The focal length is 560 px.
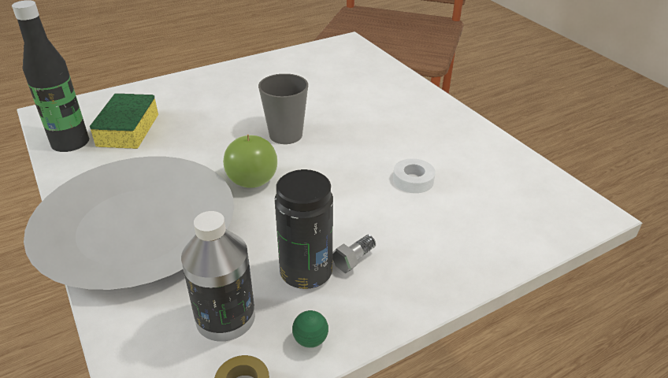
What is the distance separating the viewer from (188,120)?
98.6cm

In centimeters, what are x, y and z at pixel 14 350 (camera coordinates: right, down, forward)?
(-80.3, 40.5, 141.0)

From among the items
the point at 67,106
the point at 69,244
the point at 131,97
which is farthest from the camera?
the point at 131,97

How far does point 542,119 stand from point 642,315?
101.2 cm

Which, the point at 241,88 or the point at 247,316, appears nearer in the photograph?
the point at 247,316

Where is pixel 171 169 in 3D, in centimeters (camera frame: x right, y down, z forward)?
(-24.5, -2.9, 84.6)

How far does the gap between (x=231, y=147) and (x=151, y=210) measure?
0.466 feet

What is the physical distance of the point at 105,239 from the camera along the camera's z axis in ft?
2.440

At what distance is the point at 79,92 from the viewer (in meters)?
2.448

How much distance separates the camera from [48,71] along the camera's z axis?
32.48 inches

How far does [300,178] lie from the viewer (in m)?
0.628

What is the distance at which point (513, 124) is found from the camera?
2277mm

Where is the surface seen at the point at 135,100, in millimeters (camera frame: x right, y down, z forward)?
(-340, -151, 959)

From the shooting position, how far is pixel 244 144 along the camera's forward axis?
80.0 cm

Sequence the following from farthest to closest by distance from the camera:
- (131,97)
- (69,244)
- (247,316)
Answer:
(131,97) > (69,244) > (247,316)

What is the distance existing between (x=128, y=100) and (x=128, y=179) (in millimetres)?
190

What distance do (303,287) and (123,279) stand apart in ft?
0.707

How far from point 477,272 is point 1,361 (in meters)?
1.248

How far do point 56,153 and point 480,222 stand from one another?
671 millimetres

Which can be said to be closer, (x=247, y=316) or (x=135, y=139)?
(x=247, y=316)

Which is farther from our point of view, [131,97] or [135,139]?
[131,97]

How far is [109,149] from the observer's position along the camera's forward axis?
91.5 centimetres

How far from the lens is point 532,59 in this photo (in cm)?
275.0
